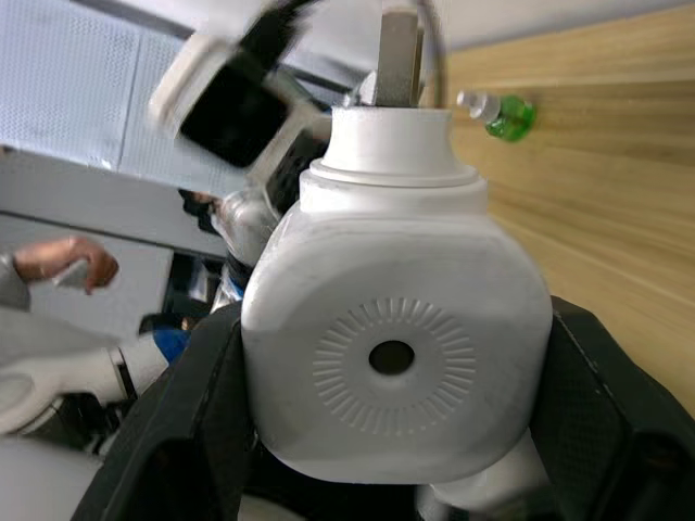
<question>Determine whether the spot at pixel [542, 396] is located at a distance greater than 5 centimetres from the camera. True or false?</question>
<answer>True</answer>
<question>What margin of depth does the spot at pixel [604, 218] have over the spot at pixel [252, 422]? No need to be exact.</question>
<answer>About 24 centimetres</answer>
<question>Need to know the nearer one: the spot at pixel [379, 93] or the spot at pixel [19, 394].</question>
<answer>The spot at pixel [379, 93]</answer>
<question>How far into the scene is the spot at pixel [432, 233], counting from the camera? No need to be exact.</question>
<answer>About 7 centimetres</answer>
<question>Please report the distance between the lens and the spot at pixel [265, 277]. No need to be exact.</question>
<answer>About 7 centimetres</answer>
